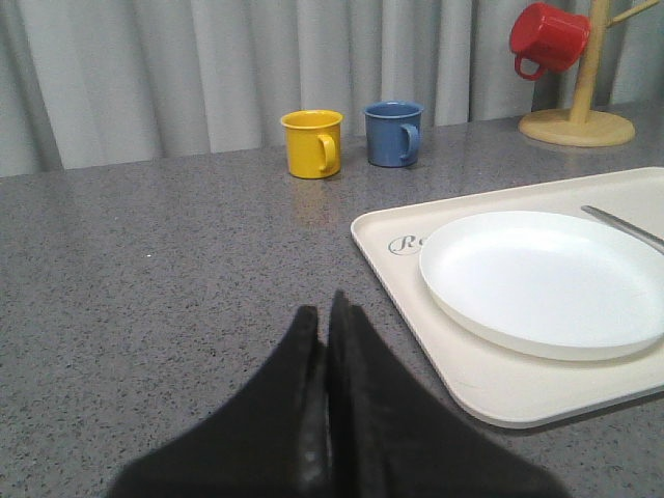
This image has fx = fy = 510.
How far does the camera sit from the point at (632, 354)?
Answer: approx. 330 mm
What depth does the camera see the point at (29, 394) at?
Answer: approx. 327 mm
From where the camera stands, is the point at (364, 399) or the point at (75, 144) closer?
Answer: the point at (364, 399)
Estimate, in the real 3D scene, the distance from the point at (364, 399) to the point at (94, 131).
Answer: approx. 712 mm
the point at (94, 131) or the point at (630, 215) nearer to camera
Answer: the point at (630, 215)
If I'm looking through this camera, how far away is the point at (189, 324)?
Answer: approx. 382 mm
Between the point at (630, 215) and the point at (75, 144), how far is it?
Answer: approx. 675 mm
